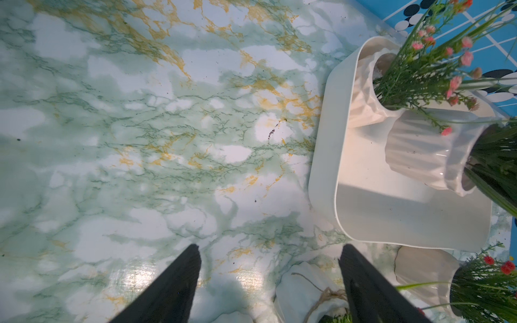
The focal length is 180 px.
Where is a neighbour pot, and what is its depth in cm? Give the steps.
Pixel: (302, 286)
Edges: (274, 304), (335, 284)
Apparent size = √((335 - 274)² + (304 - 284)²) = 64 px
Real size ≈ 9.0 cm
Distance = focal length · real size / apparent size = 180 · 9.0 / 64 = 25.3 cm
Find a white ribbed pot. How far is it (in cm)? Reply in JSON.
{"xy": [421, 265], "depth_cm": 31.9}
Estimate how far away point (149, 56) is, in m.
0.212
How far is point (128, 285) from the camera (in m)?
0.203
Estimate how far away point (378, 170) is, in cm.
34.5
